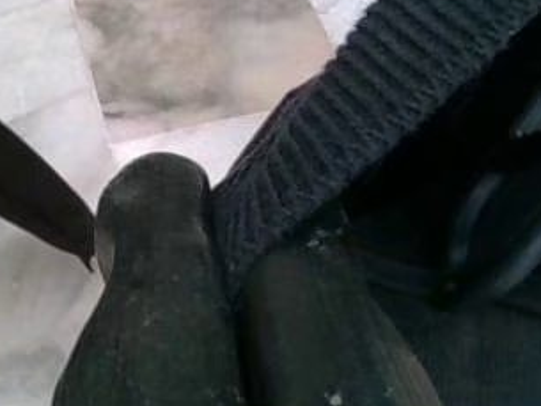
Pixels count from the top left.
> Is the point at (440, 15) nearer than 100mm to the camera or not? Answer in JSON.
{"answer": true}
> Depth check: which is nearer the camera, the point at (236, 245) or the point at (52, 98)? Answer in JSON.
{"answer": "point at (236, 245)"}
> what is distance of the point at (165, 252) to the camera
Give it in millimetres. Answer in JSON.
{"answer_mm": 70}
> How far would I have to move to get from the point at (236, 245) to the point at (314, 284) in a straight line, in millimetres? Answer in JSON.
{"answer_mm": 10}
> Estimate, in the real 3D scene, the distance from the point at (222, 91) to the point at (52, 98). Give it in millimetres. Answer in JSON.
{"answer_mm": 238}
